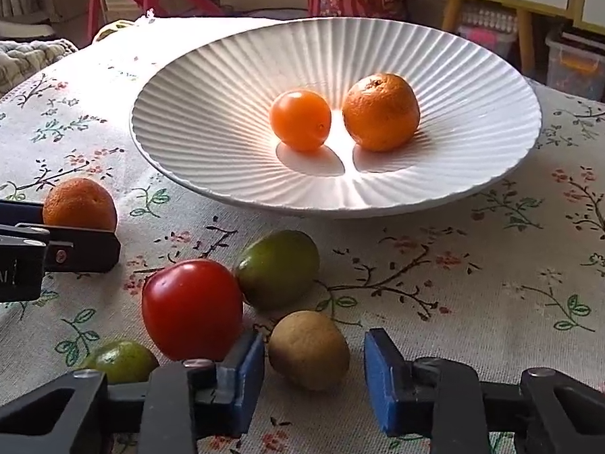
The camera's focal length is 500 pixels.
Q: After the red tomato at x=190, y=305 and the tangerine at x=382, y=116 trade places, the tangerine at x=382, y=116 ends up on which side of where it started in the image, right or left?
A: left
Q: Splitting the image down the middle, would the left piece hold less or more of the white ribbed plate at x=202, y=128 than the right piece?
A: more
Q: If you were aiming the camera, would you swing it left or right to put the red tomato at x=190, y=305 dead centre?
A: left
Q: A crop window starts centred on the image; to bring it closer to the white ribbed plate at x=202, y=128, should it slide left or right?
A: left
